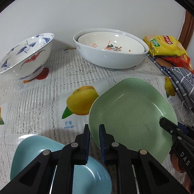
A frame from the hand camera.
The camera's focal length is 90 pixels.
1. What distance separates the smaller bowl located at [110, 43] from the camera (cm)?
Approximately 26.9 cm.
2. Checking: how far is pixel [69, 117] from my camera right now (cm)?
Approximately 14.1 cm.
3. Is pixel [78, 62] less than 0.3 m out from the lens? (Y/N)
Y.
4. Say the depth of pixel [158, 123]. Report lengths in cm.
Approximately 14.0 cm.
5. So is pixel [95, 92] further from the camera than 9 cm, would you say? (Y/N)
Y.
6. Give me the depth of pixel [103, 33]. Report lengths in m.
Approximately 0.253 m.
